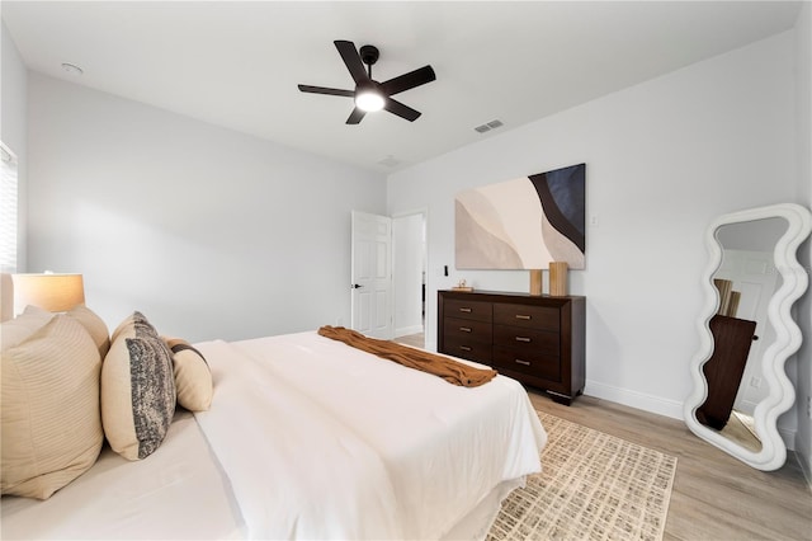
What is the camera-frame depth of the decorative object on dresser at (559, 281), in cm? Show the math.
Opposite edges: (558, 261), (558, 296)
Real size across the view ≈ 33.7 cm
Size in pixels = 296 - 261 = 35 px
Focal length ≈ 310 px
Distance from the camera = focal length * real size / size in pixels = 310 * 33.7 / 35 = 298.5 cm
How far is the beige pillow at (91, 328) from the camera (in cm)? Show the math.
Opposite edges: (71, 309), (106, 354)
Real size across the view ≈ 23.8 cm
Size in pixels = sqrt((106 - 71)^2 + (354 - 309)^2) = 57 px
Distance from the camera = focal length * real size / size in pixels = 310 * 23.8 / 57 = 129.4 cm
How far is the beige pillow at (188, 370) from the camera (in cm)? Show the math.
Opposite edges: (181, 339), (197, 412)
Real size across the view ≈ 31.9 cm
Size in pixels = sqrt((197 - 181)^2 + (412 - 339)^2) = 75 px
Distance from the camera = focal length * real size / size in pixels = 310 * 31.9 / 75 = 131.9 cm
